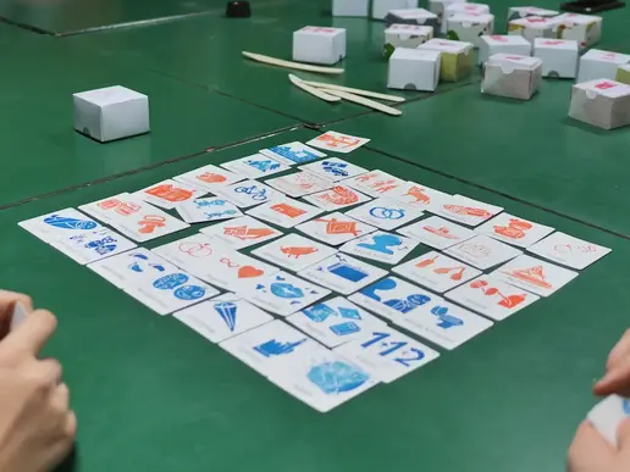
Operator: Quick one: depth of the small white box at pixel [111, 114] in feet?
Robot: 5.0
Operator: Quick one: depth of the point at [4, 350] in feet?
Robot: 3.2
Operator: Quick one: depth of the point at [553, 210] in feet?
Robot: 4.6
Operator: Quick one: depth of the point at [29, 342] in feet?
Robot: 3.2
Operator: Quick one: depth of the point at [270, 232] in feet?
Robot: 4.3
